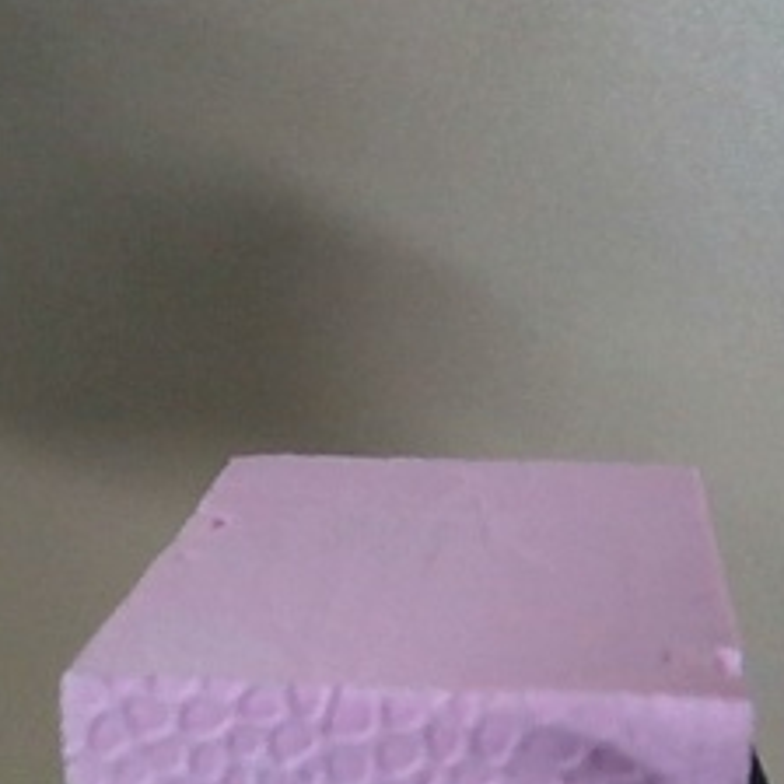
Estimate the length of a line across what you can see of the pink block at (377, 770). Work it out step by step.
Physical size ~ 5.9 cm
Edge pixels: (68, 770), (747, 770)
Size in the image = 747 - 68 = 679 px
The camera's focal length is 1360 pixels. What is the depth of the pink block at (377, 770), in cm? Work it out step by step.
Depth = focal length * physical size / size in the image = 1360 * 5.9 / 679 = 11.8 cm
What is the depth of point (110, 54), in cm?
29.4
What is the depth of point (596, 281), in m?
0.30
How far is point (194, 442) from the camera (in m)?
0.31
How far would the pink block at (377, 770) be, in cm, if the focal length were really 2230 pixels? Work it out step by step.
Depth = focal length * physical size / size in the image = 2230 * 5.9 / 679 = 19.4 cm
